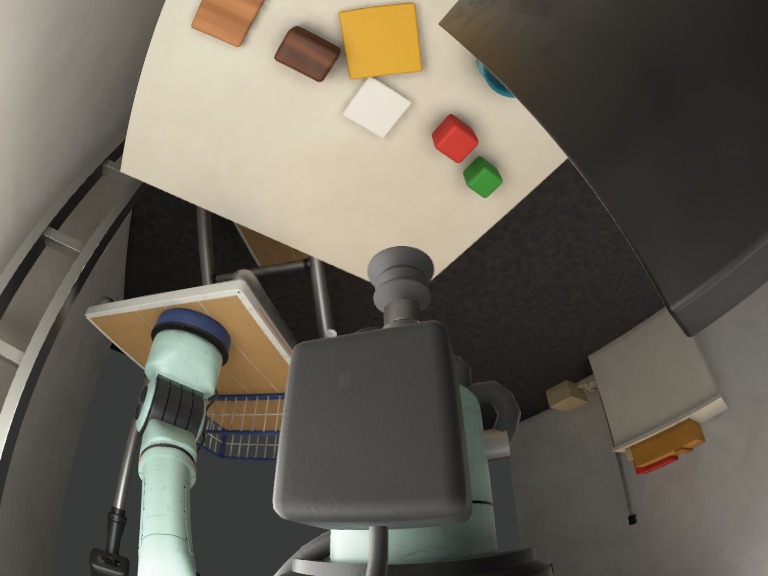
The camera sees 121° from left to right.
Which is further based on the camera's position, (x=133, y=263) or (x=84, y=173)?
(x=133, y=263)

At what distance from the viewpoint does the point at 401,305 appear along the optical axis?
0.381ft

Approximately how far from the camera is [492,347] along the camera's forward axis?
8.526 ft

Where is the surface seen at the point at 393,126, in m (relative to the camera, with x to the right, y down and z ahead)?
(0.017, -0.292, 0.615)

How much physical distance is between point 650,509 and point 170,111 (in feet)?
13.08

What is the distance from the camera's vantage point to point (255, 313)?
647mm

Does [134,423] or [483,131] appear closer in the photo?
[483,131]

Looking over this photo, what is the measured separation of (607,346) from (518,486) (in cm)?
202.2

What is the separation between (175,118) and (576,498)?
4125 mm

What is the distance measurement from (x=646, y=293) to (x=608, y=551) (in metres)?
2.45

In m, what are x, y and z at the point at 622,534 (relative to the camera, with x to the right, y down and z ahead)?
(2.202, 2.276, 2.311)

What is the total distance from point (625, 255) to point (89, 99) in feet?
8.52

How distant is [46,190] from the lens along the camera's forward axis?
652mm

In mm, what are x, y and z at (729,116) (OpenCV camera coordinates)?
(96, -47, 60)

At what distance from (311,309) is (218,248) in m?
0.69

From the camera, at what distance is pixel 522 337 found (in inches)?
98.92

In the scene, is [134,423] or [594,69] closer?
[594,69]

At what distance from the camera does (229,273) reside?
3.870 ft

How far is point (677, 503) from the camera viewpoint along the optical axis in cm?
202.7

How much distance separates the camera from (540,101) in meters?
0.14

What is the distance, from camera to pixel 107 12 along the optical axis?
502 mm

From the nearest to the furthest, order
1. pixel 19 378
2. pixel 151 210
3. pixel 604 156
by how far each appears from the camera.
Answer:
pixel 604 156, pixel 19 378, pixel 151 210

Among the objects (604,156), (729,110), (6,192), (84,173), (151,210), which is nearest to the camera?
(729,110)
